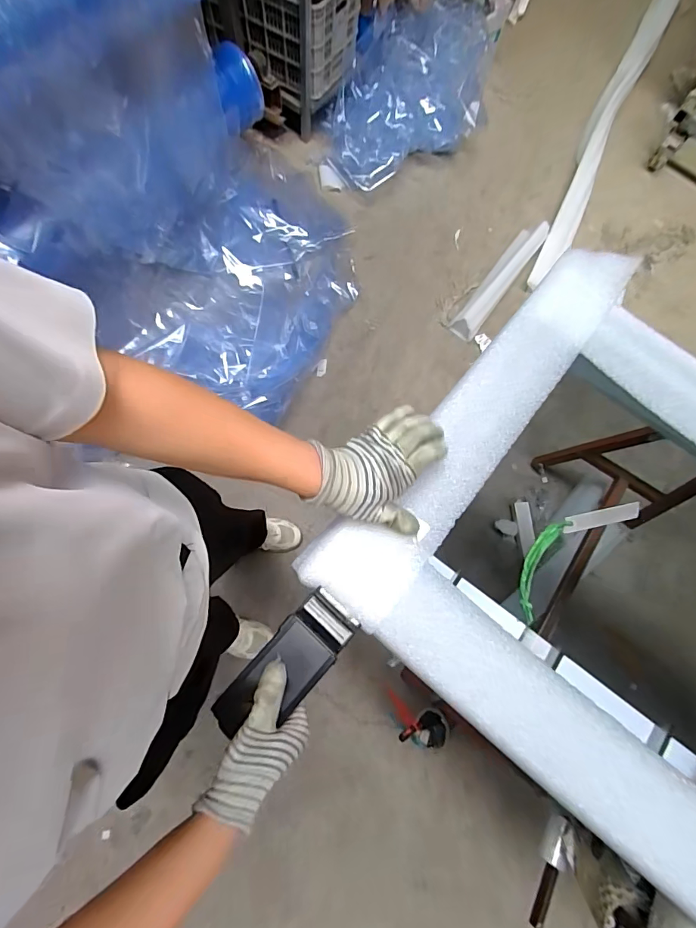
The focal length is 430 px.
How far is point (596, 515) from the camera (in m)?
0.501
